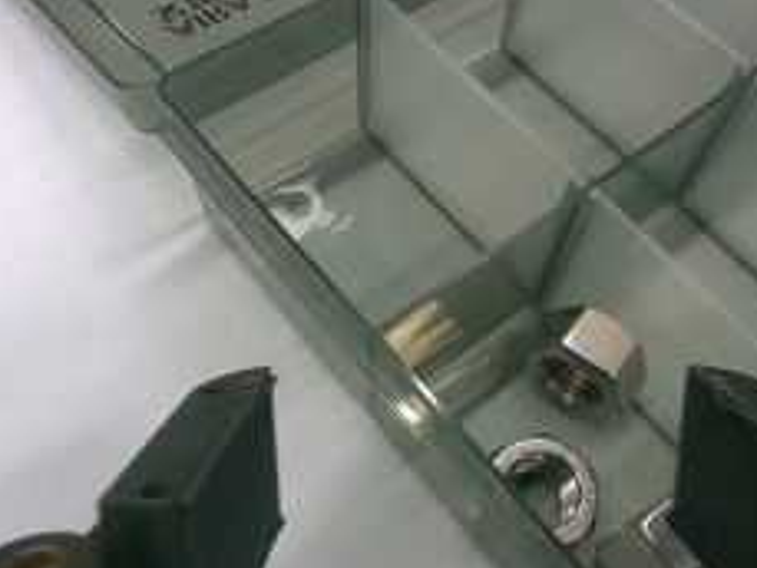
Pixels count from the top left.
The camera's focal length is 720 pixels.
the small metal nut located at (586, 351), width
a: 2cm
b: 10cm
c: 1cm
d: 5cm
Answer:
a
